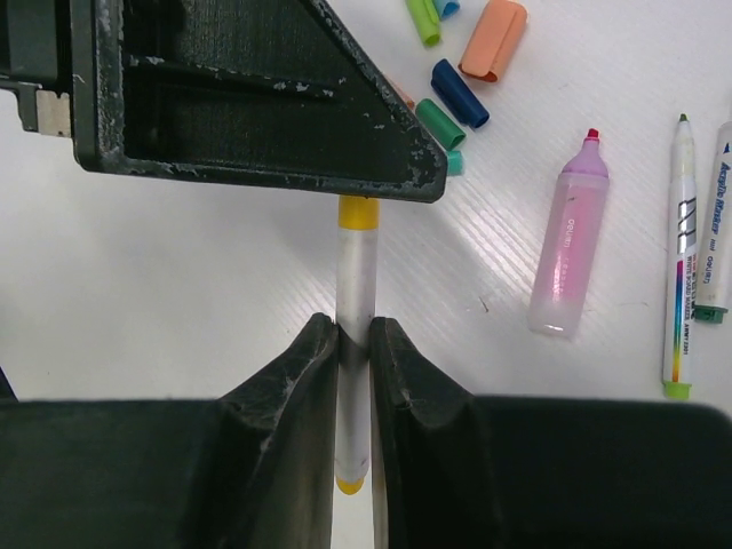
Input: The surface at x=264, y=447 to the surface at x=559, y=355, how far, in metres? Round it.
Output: The Euclidean distance from the surface at x=264, y=447 to the surface at x=559, y=355 measures 0.21 metres.
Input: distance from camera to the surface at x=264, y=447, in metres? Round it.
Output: The picture puts the surface at x=264, y=447 at a depth of 0.04 metres.
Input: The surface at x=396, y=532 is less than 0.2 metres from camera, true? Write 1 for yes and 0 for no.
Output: 1
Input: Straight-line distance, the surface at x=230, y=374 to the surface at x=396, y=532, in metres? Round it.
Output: The real-world distance between the surface at x=230, y=374 and the surface at x=396, y=532 is approximately 0.22 metres.
